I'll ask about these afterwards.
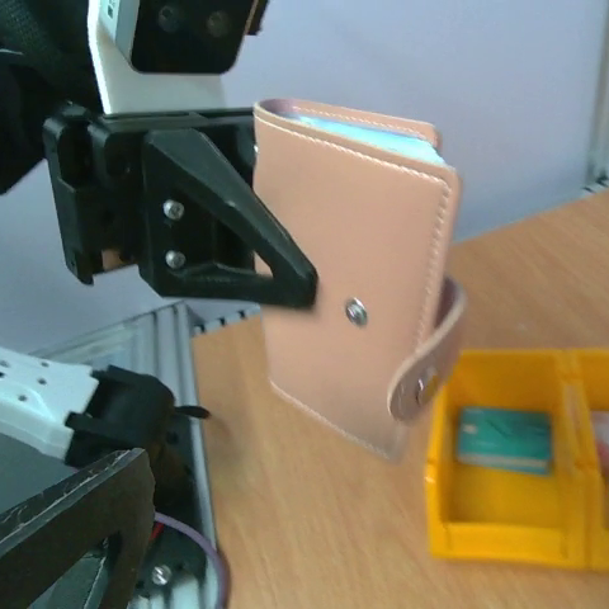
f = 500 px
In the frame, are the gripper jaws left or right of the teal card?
left
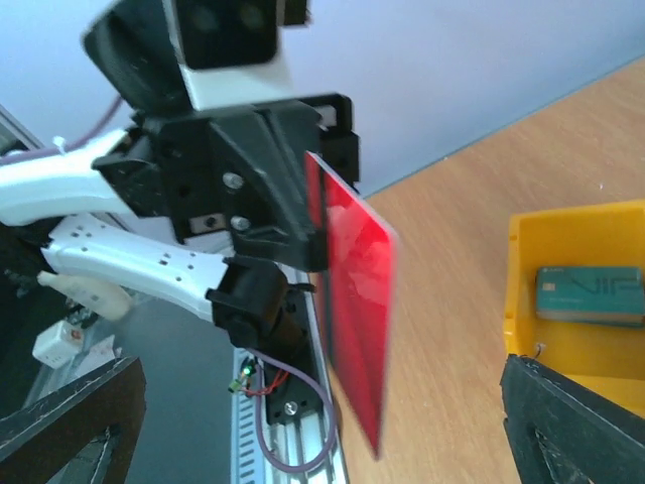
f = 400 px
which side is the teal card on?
right
